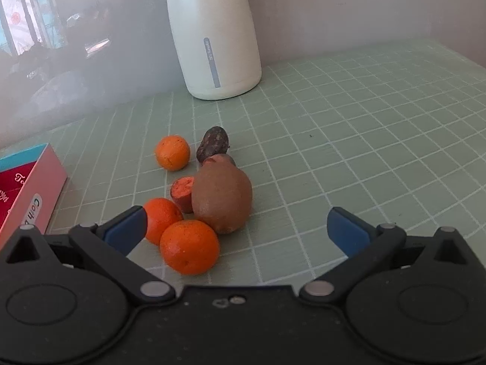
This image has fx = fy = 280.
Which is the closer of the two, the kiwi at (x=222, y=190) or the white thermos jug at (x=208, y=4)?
kiwi

